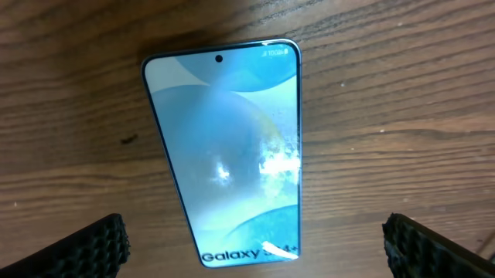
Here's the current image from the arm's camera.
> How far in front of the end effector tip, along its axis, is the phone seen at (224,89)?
About 0.049 meters.
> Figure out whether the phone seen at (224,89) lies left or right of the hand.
The phone seen at (224,89)? left.
